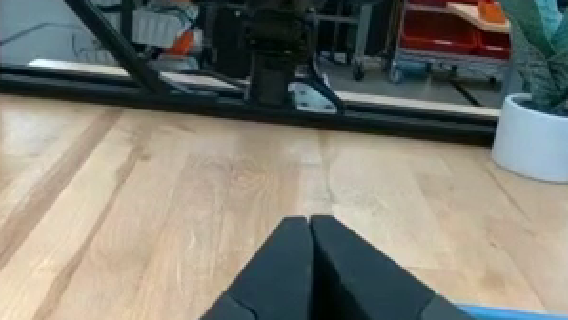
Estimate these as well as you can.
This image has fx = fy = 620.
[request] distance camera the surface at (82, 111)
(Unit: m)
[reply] It's about 0.690 meters away.
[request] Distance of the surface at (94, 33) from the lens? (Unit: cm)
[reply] Around 70.5 centimeters.
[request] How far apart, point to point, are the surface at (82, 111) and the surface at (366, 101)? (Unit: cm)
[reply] It's about 35.7 centimeters.
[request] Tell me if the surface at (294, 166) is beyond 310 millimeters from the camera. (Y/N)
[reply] Y
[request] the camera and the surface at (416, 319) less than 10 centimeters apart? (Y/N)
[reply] Y
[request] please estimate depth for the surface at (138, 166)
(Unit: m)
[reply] Close to 0.567 meters.
